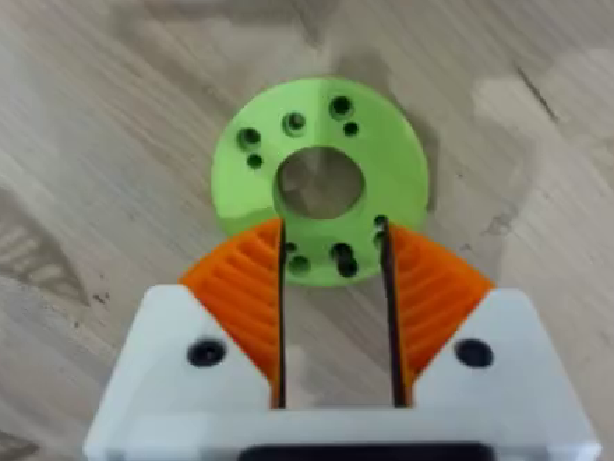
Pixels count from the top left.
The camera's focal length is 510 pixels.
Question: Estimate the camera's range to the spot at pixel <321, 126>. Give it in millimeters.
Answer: 196

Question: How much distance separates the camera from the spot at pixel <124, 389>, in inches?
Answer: 5.0

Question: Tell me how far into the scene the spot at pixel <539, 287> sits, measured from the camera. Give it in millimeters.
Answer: 240

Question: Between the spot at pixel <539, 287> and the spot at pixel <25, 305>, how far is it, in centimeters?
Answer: 24.8

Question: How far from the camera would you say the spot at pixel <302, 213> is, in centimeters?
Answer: 23.0

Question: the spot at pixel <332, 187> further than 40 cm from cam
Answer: no

